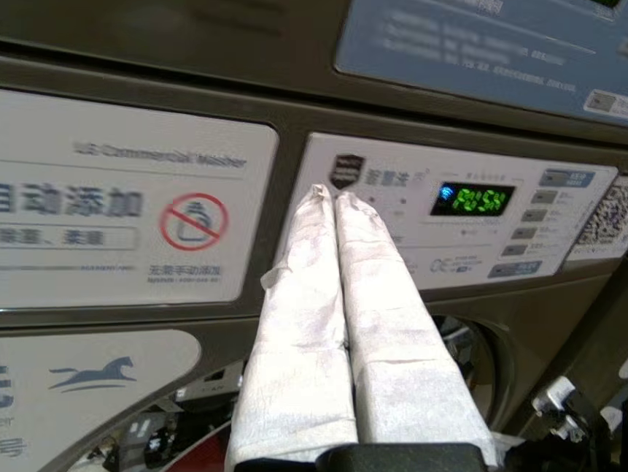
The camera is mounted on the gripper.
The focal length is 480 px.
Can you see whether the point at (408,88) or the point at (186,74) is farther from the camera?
The point at (408,88).
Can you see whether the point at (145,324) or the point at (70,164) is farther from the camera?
The point at (145,324).
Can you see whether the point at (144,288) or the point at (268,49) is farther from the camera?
The point at (144,288).
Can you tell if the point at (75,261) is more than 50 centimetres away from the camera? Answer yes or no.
No.
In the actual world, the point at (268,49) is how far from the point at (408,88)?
8.5 centimetres.
